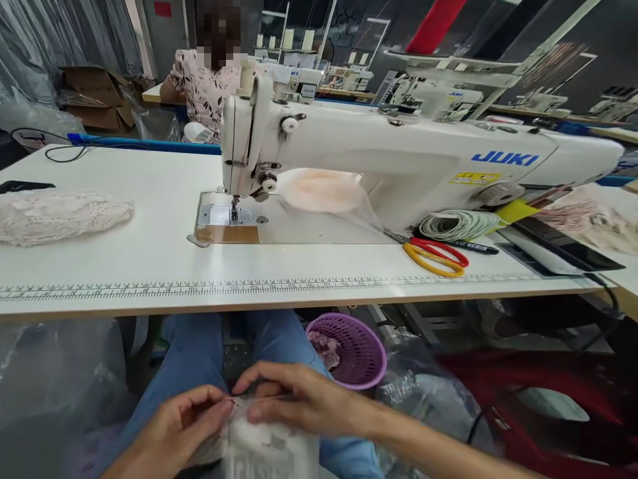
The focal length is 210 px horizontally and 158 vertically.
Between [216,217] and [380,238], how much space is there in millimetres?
299

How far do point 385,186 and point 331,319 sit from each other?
783 millimetres

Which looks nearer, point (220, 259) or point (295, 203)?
point (220, 259)

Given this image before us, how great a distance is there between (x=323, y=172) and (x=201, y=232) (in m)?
0.32

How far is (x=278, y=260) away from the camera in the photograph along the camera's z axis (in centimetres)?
30.6

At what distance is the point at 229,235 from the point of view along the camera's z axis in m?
0.31

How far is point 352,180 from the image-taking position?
1.658 feet

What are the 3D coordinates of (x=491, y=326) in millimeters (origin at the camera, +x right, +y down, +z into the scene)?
(807, 574, 1370)

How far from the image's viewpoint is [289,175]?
447 mm

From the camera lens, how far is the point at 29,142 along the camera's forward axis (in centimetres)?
90.7

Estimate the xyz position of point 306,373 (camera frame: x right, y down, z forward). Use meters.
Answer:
(-0.014, 0.175, 0.213)

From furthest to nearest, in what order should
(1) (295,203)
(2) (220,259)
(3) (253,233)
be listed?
1. (1) (295,203)
2. (3) (253,233)
3. (2) (220,259)

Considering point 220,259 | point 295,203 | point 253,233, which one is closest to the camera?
point 220,259

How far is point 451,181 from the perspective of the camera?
0.36 metres

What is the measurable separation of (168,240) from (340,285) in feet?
0.87

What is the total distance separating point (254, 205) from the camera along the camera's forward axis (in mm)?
387

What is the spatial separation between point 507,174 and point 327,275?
0.31m

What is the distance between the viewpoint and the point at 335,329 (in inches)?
38.37

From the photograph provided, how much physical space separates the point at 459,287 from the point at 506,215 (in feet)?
0.60

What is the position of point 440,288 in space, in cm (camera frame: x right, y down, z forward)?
(17.0, 9.7, 38.6)

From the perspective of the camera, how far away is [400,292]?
0.35 meters
